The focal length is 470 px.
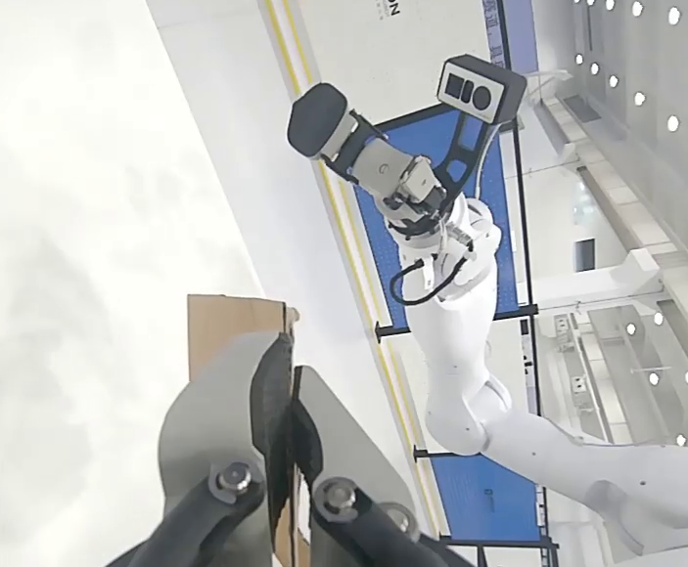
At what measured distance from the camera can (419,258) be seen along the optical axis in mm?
513

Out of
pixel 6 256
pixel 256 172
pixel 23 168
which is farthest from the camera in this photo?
pixel 256 172

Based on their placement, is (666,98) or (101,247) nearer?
(101,247)

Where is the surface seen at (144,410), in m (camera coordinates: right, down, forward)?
(-0.215, 0.134, 0.473)

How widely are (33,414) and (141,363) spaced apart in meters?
0.143

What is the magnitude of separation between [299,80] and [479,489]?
11.350ft

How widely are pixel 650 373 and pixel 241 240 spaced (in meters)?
6.184

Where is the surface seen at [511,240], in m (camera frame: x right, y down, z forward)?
(1.117, -0.274, 3.362)

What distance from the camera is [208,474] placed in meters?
0.090

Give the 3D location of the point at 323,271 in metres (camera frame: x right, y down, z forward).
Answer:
(-0.127, -0.071, 2.909)

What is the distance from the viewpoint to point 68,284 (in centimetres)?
41.2

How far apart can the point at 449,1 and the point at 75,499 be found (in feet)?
9.811

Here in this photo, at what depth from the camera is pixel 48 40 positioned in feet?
1.478

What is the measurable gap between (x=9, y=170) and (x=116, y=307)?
15.5cm

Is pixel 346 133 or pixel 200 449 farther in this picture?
pixel 346 133

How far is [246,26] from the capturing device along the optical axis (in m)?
2.482

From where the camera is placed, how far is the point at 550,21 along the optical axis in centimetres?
700.1

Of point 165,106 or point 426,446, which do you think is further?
point 426,446

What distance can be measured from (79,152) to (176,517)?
0.483 meters

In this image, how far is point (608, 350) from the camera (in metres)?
5.995

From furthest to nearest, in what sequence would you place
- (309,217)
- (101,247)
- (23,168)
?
(309,217)
(101,247)
(23,168)

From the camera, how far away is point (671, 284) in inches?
224.86

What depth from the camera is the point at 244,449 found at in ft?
0.306
